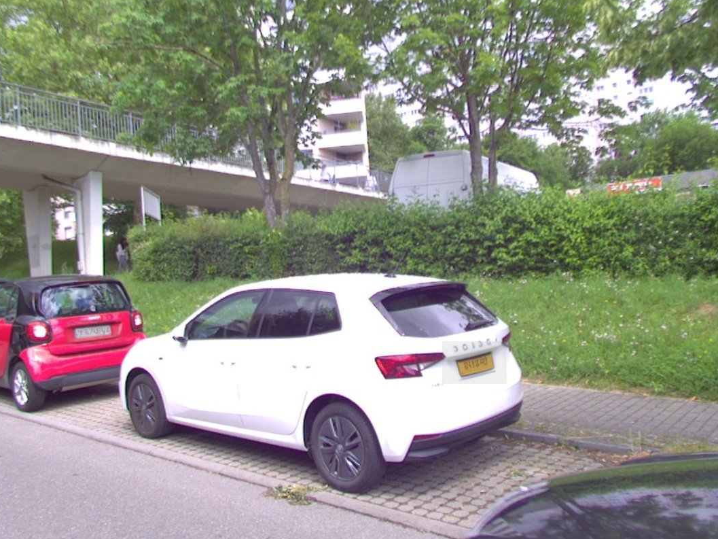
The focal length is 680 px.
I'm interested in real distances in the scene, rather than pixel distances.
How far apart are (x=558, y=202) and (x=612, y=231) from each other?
101 cm

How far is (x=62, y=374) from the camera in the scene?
7754mm

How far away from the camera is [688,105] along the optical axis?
11348 mm

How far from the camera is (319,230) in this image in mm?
13955

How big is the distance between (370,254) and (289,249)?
196cm

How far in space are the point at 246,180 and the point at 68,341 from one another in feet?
65.7

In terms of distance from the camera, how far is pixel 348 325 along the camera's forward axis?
4770 mm

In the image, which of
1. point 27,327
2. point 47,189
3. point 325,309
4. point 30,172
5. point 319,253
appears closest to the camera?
point 325,309

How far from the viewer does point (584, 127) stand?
12746mm

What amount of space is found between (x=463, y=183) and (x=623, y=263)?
4.11 metres

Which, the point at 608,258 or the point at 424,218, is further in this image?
the point at 424,218

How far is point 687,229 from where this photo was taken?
10167 millimetres

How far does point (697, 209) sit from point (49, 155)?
59.0 feet

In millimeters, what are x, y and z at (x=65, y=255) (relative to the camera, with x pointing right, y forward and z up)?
(-17991, 41030, 805)

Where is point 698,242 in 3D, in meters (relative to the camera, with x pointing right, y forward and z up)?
(4.95, 10.04, 0.37)

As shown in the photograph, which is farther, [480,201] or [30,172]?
[30,172]

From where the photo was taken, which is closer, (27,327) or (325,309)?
(325,309)

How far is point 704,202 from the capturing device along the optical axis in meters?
10.1

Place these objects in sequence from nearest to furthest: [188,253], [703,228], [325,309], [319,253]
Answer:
[325,309], [703,228], [319,253], [188,253]

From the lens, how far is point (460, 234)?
1221 cm

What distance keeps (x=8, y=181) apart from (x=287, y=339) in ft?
69.3

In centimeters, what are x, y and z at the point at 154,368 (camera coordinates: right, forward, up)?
(-185, 609, -87)

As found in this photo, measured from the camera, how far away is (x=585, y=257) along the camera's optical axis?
11013 mm
